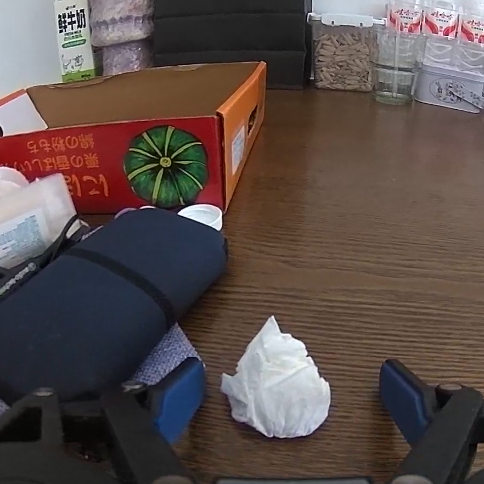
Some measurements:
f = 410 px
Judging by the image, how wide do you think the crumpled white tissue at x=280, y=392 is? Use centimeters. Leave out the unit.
4
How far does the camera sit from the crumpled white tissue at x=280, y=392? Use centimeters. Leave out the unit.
14
